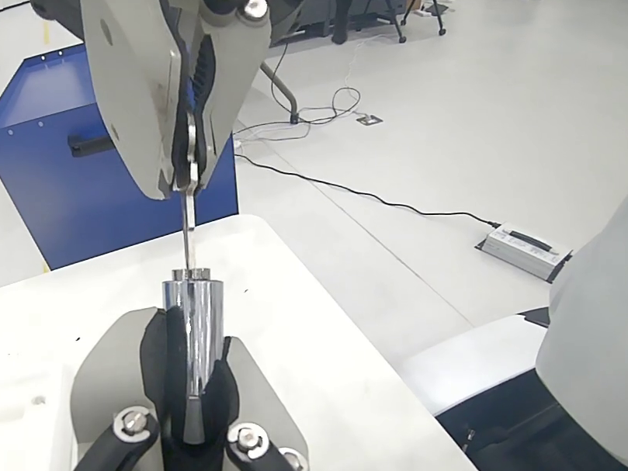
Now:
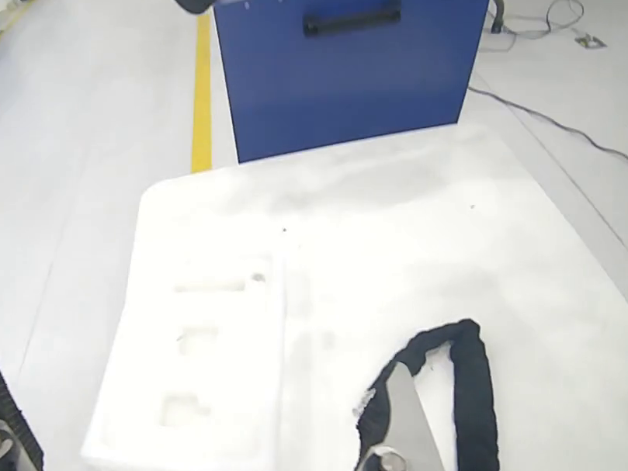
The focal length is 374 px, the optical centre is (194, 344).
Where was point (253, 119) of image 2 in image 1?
[52, 231]
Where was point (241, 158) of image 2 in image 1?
[51, 266]
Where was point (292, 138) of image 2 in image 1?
[92, 243]
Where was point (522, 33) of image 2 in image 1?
[315, 121]
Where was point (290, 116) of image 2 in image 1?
[84, 224]
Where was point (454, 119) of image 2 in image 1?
[236, 210]
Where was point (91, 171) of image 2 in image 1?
out of view
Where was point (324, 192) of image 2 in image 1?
[117, 294]
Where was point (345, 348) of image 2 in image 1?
hidden
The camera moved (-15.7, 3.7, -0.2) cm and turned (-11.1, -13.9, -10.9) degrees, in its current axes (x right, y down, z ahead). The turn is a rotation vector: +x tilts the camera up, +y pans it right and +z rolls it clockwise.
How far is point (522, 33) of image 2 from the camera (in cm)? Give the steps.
Match in image 1: (315, 121)
Lens distortion: too large to triangulate
Estimated depth ≈ 171.7 cm
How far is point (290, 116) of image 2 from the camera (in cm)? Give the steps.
Match in image 1: (84, 224)
Lens distortion: too large to triangulate
Estimated depth ≈ 65.8 cm
